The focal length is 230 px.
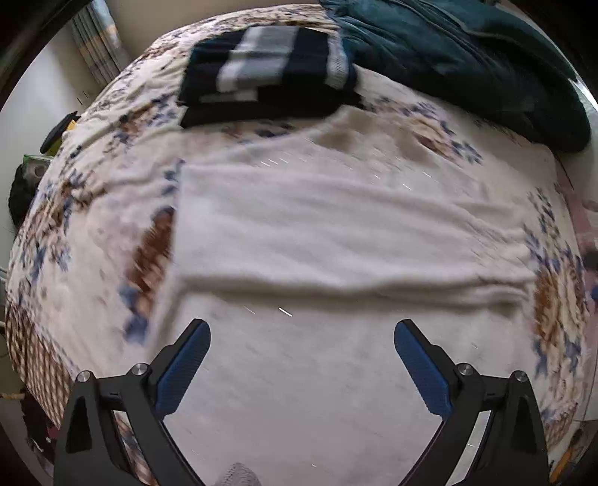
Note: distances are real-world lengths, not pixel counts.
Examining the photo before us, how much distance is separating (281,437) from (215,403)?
7.3 cm

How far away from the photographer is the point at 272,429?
0.171 m

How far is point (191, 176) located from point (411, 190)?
0.951 ft

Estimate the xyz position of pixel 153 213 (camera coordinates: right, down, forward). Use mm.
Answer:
(-198, -54, 261)

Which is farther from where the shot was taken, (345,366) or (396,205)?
(396,205)

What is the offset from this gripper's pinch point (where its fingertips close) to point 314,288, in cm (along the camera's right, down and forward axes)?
(1.4, -0.1, 9.0)

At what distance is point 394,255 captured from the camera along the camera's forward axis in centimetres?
22.9

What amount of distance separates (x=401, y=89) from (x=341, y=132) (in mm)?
215

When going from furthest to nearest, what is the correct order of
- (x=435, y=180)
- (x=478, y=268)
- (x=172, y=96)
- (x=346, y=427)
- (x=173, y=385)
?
1. (x=172, y=96)
2. (x=435, y=180)
3. (x=478, y=268)
4. (x=346, y=427)
5. (x=173, y=385)

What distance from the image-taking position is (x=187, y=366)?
0.259ft

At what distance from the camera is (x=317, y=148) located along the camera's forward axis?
0.282 m

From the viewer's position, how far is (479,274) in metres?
0.210

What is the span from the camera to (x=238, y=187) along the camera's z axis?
0.863 ft

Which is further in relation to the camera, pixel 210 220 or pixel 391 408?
pixel 210 220

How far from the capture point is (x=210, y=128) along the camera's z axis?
315 millimetres

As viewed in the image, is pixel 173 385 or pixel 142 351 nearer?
pixel 173 385

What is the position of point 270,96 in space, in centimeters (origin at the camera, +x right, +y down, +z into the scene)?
(-4.5, -23.4, 28.1)

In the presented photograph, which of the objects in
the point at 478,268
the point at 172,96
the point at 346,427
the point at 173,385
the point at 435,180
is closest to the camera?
the point at 173,385

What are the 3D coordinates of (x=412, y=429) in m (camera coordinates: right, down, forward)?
(0.115, 0.181, 0.161)

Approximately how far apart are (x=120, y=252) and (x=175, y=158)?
0.165 metres

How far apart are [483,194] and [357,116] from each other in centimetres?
22.7

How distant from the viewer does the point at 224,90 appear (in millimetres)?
271

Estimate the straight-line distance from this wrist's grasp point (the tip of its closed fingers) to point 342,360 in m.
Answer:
0.100

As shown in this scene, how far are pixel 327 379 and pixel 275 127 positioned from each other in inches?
13.12

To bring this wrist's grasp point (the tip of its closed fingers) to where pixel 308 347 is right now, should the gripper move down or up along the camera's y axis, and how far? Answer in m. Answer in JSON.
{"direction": "down", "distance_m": 0.052}

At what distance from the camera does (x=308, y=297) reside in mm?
219

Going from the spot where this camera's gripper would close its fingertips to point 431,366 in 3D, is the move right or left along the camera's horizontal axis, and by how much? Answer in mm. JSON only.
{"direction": "right", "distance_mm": 51}
